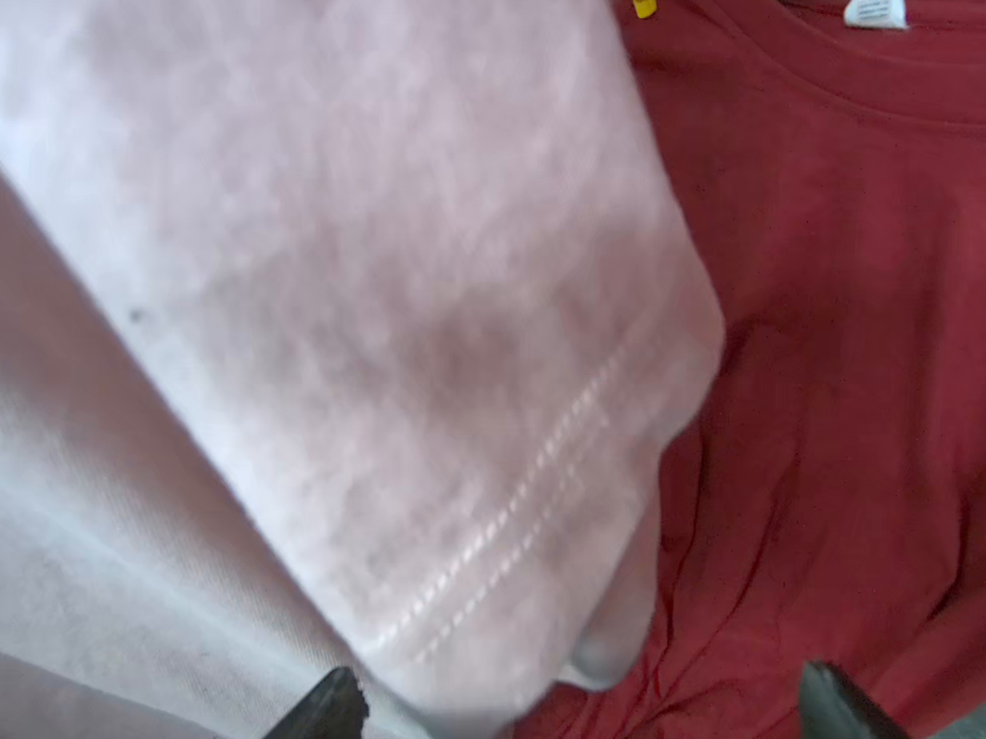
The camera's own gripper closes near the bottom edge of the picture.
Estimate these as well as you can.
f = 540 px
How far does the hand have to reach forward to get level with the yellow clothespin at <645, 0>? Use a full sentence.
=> The remaining forward travel before the fingers are even with the yellow clothespin at <645, 0> is 12 inches.
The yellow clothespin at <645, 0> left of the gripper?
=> no
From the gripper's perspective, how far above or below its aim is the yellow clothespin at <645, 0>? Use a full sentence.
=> In gripper coordinates, the vertical delta from the gripper's pointing axis to the yellow clothespin at <645, 0> is 5 inches up.
